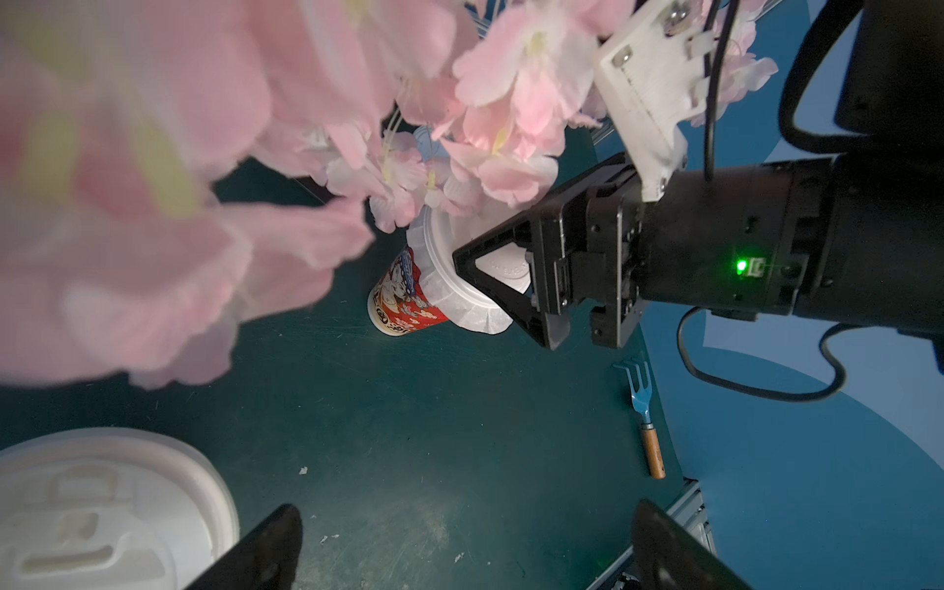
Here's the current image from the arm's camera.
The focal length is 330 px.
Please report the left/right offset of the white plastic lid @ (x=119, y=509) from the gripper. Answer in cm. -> 11.8 cm left
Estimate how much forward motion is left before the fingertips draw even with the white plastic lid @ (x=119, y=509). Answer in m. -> 0.010 m
